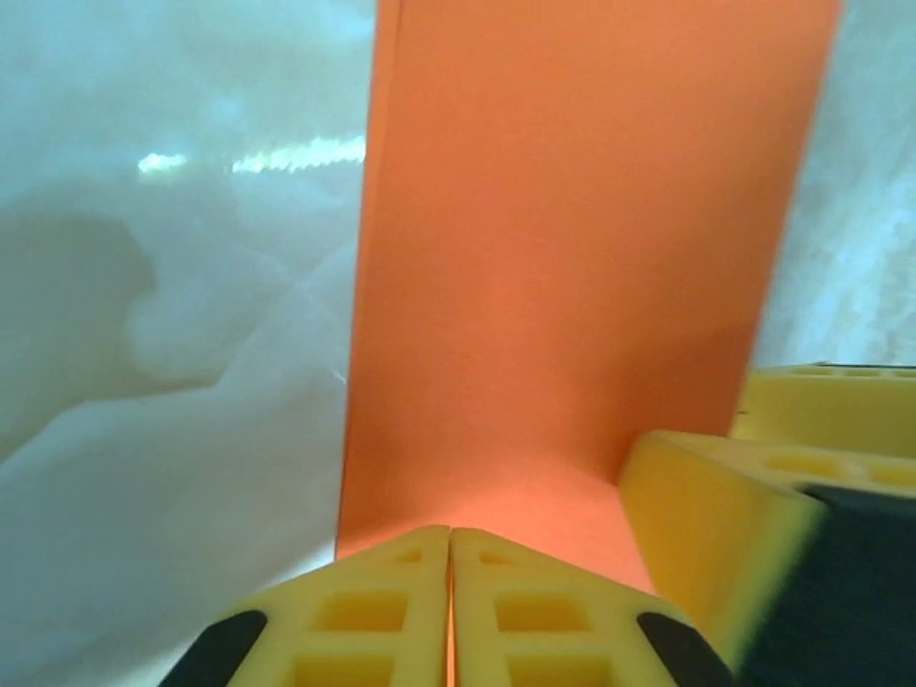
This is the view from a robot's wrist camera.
Prompt: fingers -> the orange sheet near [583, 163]: lateral, vertical, depth, in millimeters? Roughly is fine. Count right and up and forward as positive.
Response: (+22, +58, +30)

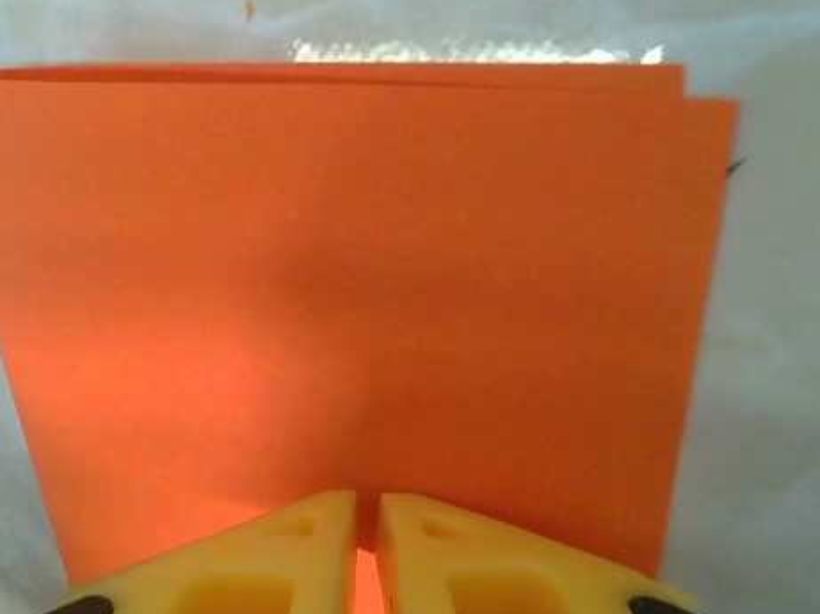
Prompt: fingers -> the thin bright orange paper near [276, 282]: lateral, vertical, depth, in millimeters? Roughly is fine. Count right and up and forward as positive.
Response: (-12, +33, +6)

